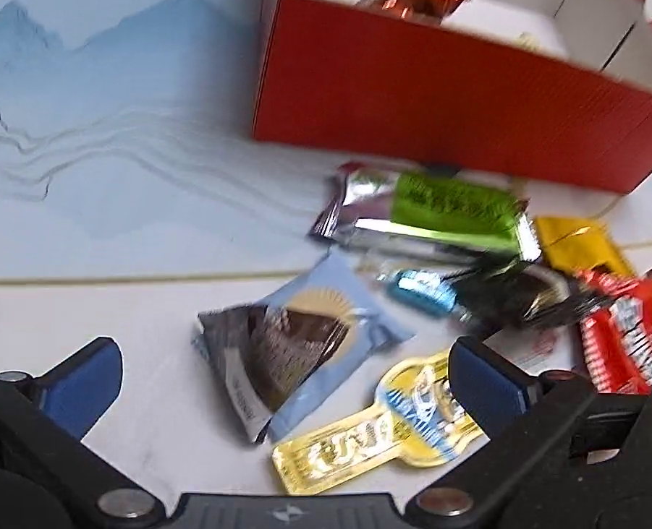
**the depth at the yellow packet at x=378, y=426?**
233 mm

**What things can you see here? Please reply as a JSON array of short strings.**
["box", "wrapped snack packets", "spoon-shaped packet", "small shiny wrapped item", "surface with a mountain print", "gripper jaws"]

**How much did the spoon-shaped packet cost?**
The photo doesn't show its price, so I can't tell.

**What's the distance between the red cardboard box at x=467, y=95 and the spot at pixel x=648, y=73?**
179 mm

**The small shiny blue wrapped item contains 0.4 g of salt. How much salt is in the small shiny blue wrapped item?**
0.4 g

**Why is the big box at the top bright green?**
It isn't green; it's red.

